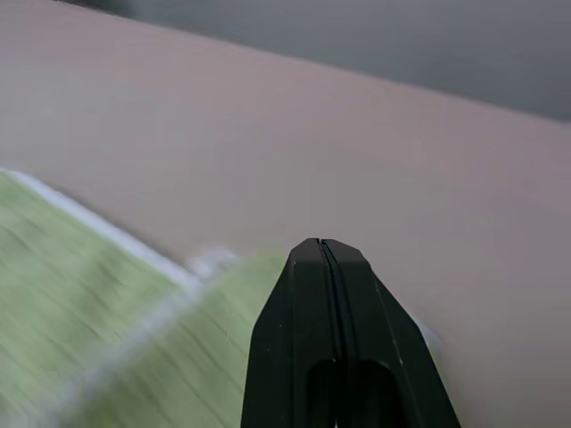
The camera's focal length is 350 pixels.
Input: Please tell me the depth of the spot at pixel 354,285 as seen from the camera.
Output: Close to 6.9 centimeters.
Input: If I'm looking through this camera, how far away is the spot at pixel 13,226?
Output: Its depth is about 19.6 centimeters.
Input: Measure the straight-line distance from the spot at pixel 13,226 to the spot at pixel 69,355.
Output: Just about 9.7 centimeters.
